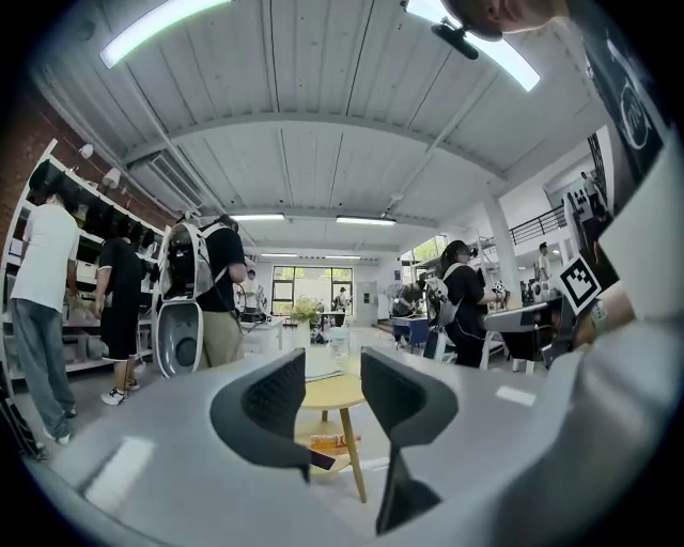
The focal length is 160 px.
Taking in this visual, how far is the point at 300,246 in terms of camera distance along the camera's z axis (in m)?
4.945

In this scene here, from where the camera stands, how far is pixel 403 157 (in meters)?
1.943

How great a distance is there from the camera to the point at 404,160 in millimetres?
1993

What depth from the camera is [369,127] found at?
54.03 inches

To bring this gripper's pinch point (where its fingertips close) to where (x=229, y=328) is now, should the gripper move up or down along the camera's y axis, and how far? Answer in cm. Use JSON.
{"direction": "down", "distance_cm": 33.7}

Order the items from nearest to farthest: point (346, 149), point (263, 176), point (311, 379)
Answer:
point (311, 379), point (346, 149), point (263, 176)

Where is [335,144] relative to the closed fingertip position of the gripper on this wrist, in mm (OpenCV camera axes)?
(-47, -1693, 1680)

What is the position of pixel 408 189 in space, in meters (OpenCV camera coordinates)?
(1.301, -1.484, 2.643)

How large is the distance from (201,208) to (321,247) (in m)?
3.387

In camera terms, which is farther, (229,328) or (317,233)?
(317,233)

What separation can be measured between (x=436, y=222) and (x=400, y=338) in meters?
3.008

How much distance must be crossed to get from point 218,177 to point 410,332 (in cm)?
422.9

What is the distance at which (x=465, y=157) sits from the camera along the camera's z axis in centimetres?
157.2

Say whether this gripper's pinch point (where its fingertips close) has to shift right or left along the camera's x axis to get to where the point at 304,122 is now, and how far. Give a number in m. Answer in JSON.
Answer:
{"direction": "left", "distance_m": 0.355}

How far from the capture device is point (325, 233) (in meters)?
4.539

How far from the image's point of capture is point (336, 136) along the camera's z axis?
5.457 ft

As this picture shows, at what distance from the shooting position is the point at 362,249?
5047mm

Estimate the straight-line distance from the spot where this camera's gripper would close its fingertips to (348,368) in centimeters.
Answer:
60.6

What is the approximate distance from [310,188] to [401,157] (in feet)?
5.176

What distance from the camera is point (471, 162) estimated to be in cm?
159.2

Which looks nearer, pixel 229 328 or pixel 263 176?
pixel 229 328

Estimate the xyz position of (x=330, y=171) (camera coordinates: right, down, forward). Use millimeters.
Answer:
(-113, -1543, 2281)

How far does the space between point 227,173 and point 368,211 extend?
110.63 inches

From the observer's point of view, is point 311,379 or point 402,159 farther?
point 402,159

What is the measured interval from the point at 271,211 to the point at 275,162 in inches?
49.36

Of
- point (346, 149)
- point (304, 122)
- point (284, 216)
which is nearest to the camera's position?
point (304, 122)

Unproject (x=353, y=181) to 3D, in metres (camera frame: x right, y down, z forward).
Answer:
(0.254, -1.494, 2.488)
